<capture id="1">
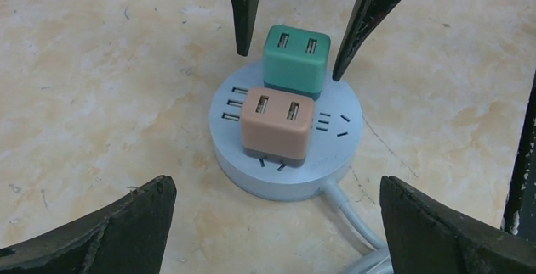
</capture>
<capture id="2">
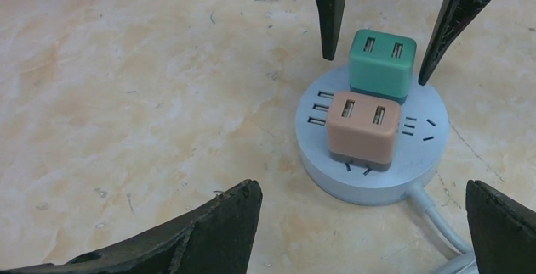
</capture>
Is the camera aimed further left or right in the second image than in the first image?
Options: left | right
left
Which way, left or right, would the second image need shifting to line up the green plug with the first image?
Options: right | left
left
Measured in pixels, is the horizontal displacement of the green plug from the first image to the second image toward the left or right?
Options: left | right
right
